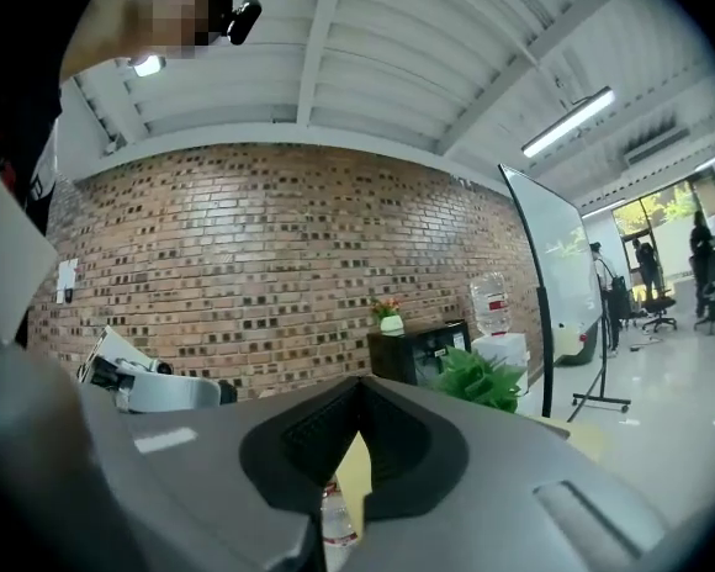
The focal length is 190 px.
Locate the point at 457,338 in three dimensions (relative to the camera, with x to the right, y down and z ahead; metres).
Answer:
(0.464, 0.244, 0.780)

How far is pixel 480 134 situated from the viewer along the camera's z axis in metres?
1.547

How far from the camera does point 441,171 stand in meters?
1.648

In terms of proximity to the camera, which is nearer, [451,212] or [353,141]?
[353,141]

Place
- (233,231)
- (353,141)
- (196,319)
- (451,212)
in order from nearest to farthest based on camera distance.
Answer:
1. (196,319)
2. (233,231)
3. (353,141)
4. (451,212)

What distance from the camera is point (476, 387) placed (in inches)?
11.72

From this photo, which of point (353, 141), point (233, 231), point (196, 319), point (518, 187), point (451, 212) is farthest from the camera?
point (451, 212)

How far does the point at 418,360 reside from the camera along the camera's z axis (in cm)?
70.0

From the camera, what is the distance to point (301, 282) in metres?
1.021

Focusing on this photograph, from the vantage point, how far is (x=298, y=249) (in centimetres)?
105.3

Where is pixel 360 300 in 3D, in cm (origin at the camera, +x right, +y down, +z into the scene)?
(1.8, 8.4, 110.5)

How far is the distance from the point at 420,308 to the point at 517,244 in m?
1.812

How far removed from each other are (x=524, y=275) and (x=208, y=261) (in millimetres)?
2982

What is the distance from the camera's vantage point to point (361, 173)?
4.295ft

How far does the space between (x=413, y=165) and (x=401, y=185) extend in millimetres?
358

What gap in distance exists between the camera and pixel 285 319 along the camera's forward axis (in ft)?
3.137

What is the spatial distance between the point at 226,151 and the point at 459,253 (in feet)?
6.564

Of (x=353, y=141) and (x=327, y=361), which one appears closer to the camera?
(x=327, y=361)

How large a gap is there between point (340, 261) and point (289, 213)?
440mm

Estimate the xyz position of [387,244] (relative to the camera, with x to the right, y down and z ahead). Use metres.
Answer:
(0.205, -0.282, 1.240)

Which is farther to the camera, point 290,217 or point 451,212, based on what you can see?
point 451,212

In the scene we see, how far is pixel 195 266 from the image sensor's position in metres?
0.851

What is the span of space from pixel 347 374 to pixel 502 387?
845 mm
